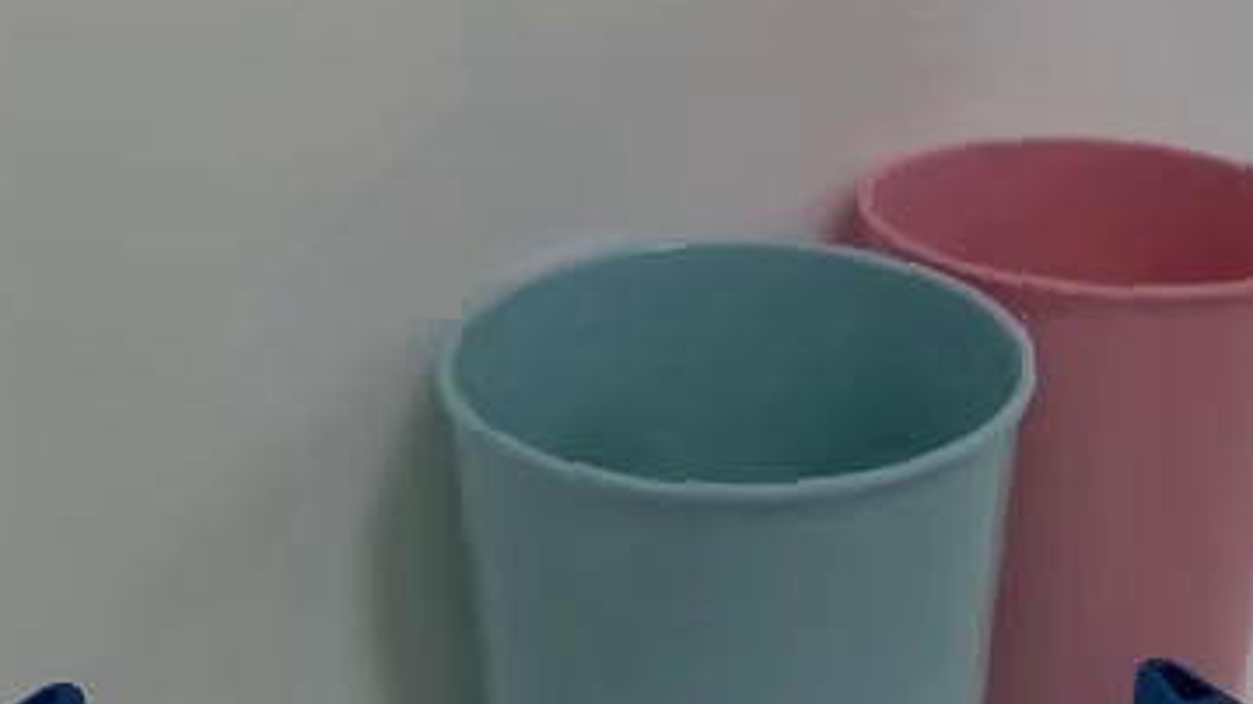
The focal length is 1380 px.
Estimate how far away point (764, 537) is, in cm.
32.1
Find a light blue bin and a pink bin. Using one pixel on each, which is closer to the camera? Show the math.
Light blue bin: at (733, 586), depth ≈ 32.7 cm
Pink bin: at (1174, 337), depth ≈ 42.1 cm
Depths: 32.7 < 42.1
Closer to the camera: light blue bin
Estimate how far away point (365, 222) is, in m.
0.403
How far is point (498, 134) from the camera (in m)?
0.424
